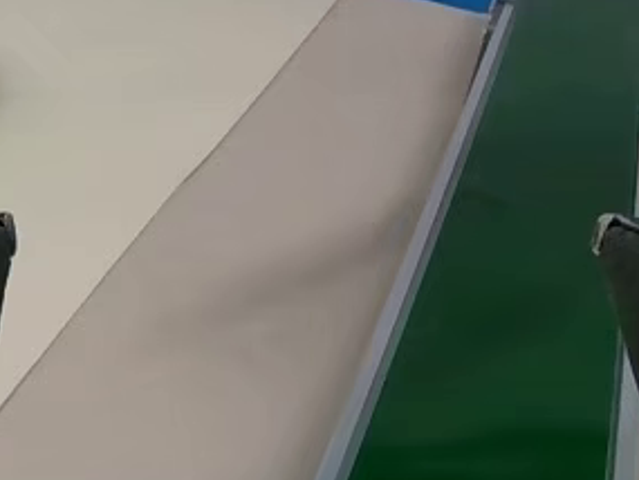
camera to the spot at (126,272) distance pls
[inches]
Roughly 17.0 inches from the viewpoint.
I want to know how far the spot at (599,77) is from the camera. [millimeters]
It's about 498 millimeters away.
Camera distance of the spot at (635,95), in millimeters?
Around 486 millimeters.
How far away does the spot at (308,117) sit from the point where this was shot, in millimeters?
Around 558 millimeters.
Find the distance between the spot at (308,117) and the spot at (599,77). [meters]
Looks like 0.172 meters.
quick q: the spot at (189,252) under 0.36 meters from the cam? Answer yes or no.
No
